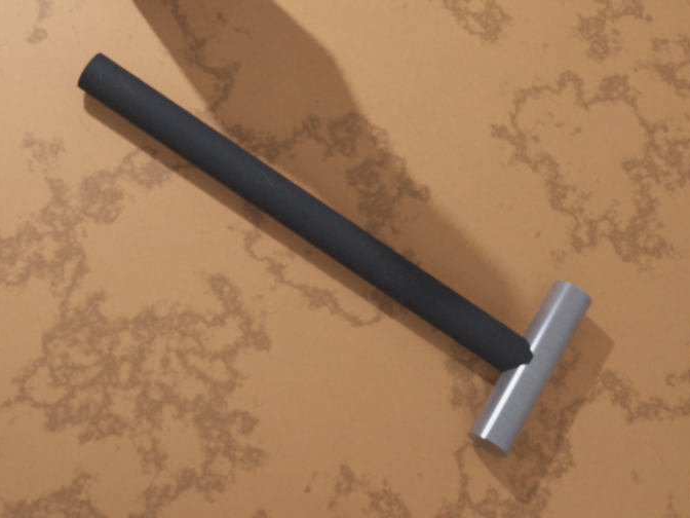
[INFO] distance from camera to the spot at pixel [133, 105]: 57 cm.
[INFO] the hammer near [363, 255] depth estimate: 58 cm.
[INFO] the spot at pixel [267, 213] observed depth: 58 cm.
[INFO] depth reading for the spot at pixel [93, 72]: 57 cm.
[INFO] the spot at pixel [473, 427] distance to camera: 58 cm.
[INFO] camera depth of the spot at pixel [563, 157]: 65 cm.
